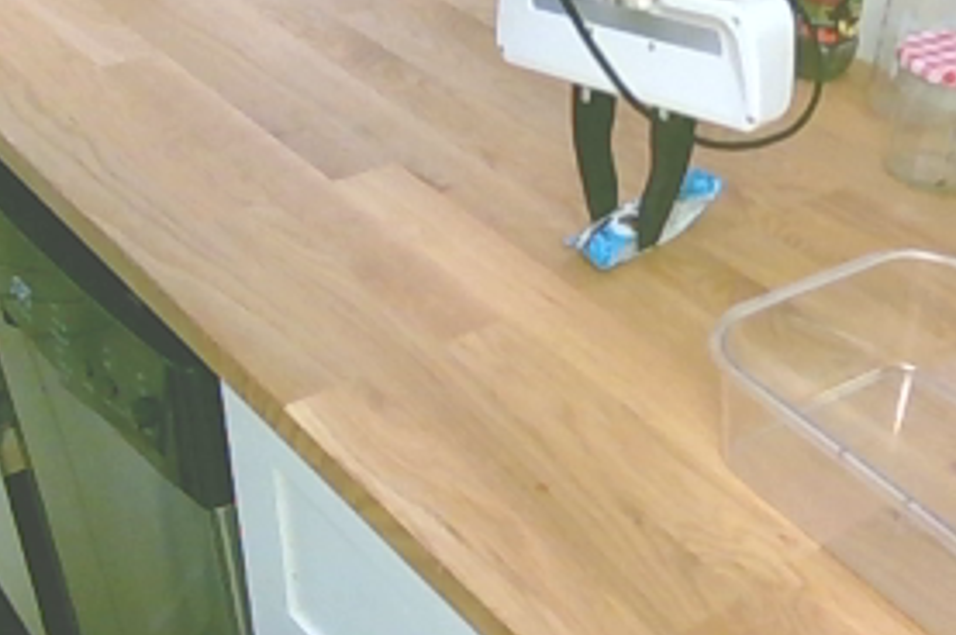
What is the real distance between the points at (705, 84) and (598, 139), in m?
0.10
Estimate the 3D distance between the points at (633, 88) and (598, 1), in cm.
5.4
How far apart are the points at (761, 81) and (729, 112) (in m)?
0.03
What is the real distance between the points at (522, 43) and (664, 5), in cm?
11.8
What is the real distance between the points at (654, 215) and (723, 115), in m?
0.09
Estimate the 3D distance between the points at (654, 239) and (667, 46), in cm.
12.4
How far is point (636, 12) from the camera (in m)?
0.78
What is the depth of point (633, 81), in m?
0.80
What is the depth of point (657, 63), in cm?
78.2
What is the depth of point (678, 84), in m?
0.78
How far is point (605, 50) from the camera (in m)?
0.80
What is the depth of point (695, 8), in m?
0.74
